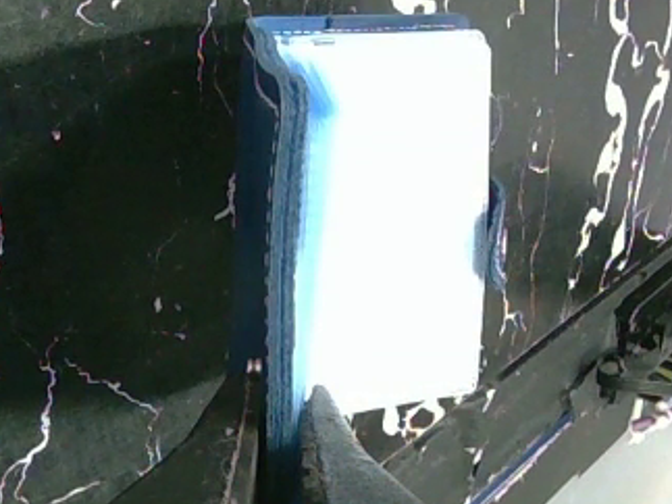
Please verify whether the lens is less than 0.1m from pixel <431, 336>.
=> No.
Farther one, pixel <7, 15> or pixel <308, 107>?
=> Pixel <7, 15>.
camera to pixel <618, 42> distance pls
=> 0.34m.
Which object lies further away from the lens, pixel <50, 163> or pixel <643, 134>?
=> Pixel <643, 134>.
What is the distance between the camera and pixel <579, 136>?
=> 0.34m.
